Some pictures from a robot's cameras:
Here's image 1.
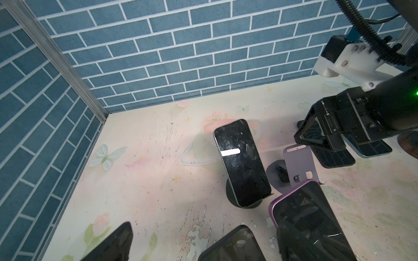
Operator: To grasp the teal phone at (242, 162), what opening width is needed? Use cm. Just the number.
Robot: 7.0
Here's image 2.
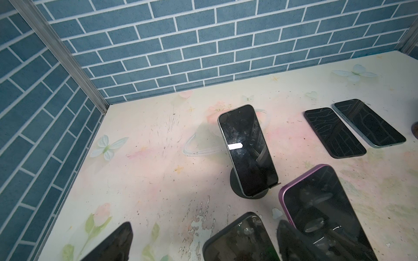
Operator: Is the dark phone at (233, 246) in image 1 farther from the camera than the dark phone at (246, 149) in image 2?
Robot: No
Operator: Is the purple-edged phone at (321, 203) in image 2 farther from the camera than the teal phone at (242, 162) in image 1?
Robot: No
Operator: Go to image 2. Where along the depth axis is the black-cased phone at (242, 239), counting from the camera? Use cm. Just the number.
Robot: 15.4
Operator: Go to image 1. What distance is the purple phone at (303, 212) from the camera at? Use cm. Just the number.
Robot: 17.4
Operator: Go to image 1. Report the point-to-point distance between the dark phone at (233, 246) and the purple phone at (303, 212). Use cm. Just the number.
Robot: 9.2
